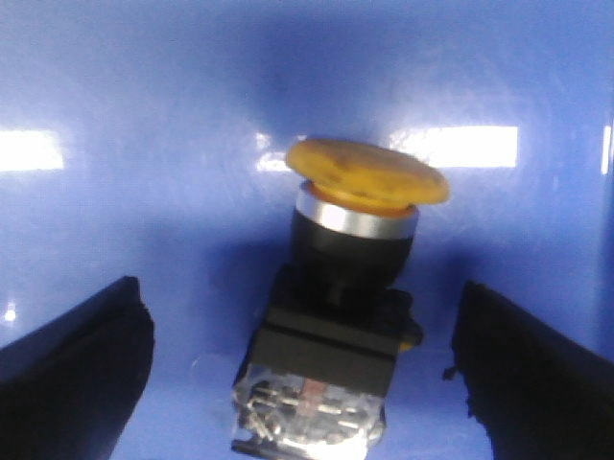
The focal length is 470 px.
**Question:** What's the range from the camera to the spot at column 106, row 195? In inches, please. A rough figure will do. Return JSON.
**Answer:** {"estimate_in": 6}

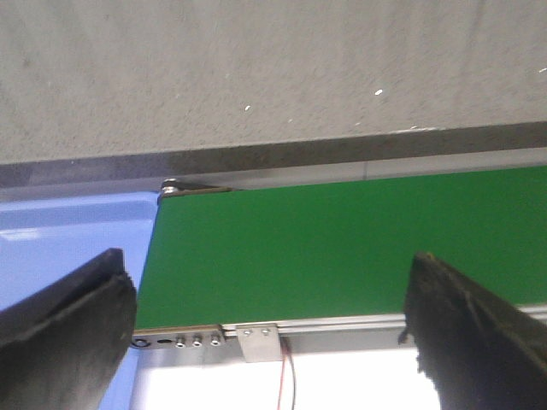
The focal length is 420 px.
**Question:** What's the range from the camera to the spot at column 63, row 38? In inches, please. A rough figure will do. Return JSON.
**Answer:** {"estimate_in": 28}

